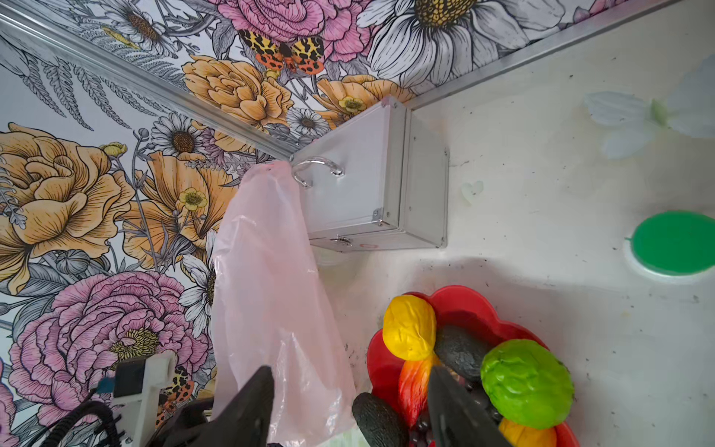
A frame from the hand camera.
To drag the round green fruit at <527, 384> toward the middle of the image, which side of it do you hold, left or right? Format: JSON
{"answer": "left"}
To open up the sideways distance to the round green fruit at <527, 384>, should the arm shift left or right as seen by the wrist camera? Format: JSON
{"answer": "left"}
